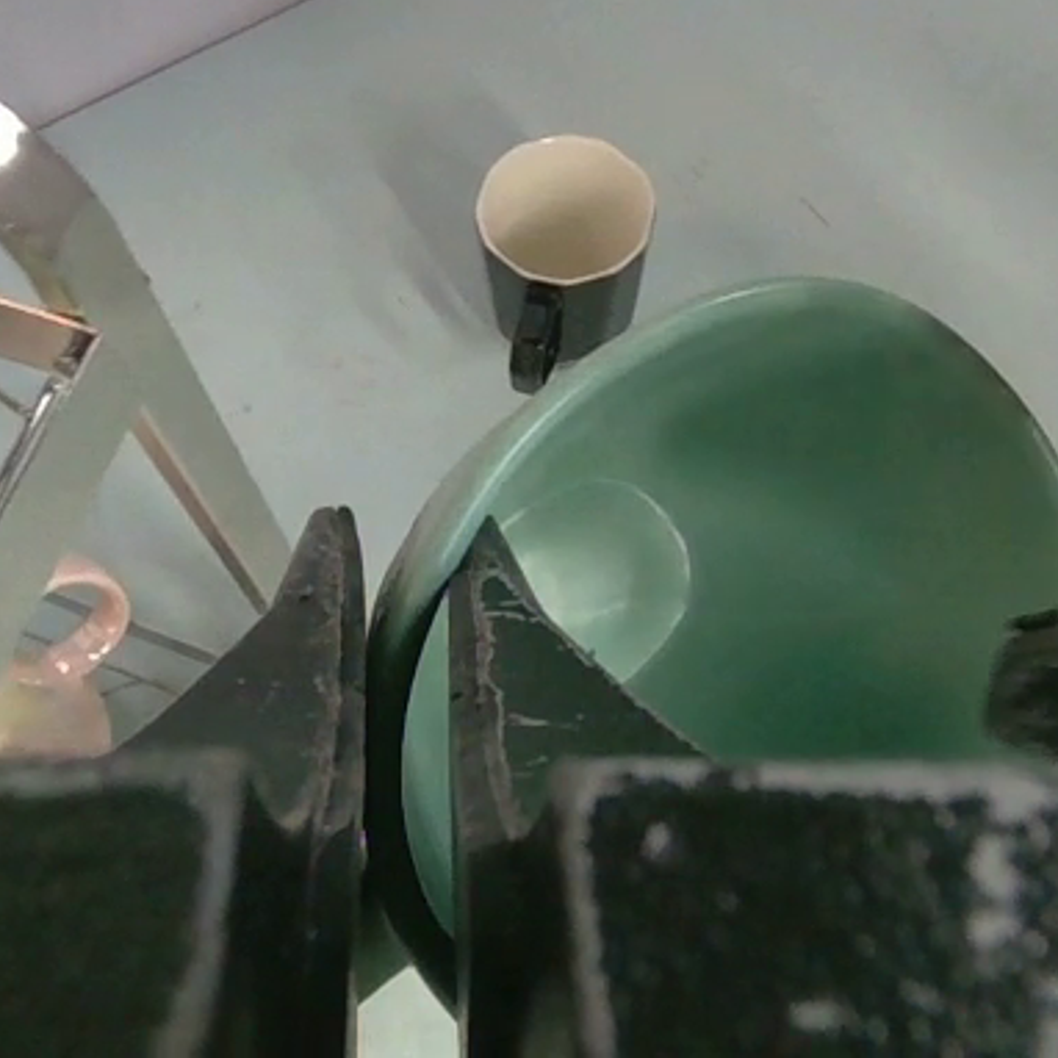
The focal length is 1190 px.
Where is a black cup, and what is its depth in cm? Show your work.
Location: (569, 192)
Endpoints: (487, 275), (647, 243)
Size in pixels = √((647 − 487)² + (275 − 243)²) = 163 px
True size ≈ 7.8 cm
Depth = focal length × true size / size in pixels = 1190 × 7.8 / 163 = 56.9 cm
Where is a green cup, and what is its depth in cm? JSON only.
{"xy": [774, 488], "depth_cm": 16.6}
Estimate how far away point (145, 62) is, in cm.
75.3
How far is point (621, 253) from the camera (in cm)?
56.9
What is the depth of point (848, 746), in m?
0.164
